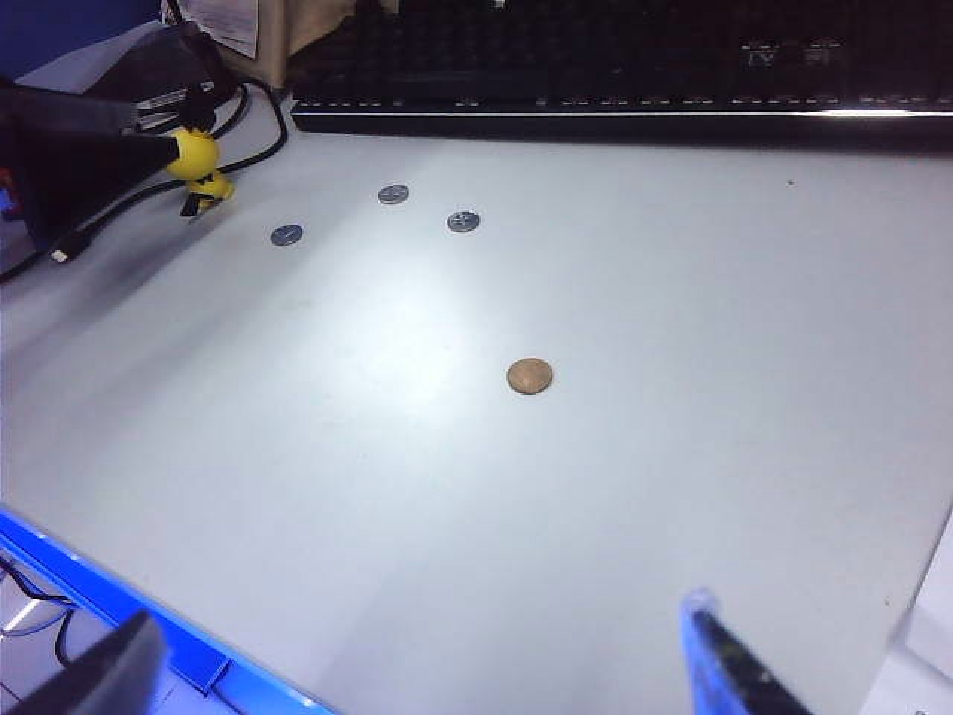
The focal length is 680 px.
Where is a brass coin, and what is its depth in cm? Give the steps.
Position in the image: (529, 377)
Edge pixels: (505, 376), (553, 376)
Size in pixels = 553 - 505 = 48 px
Physical size ≈ 2.1 cm
Distance from the camera = focal length × physical size / size in pixels = 680 × 2.1 / 48 = 29.8 cm
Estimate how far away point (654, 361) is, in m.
0.293
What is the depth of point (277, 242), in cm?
39.3
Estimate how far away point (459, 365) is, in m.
0.308
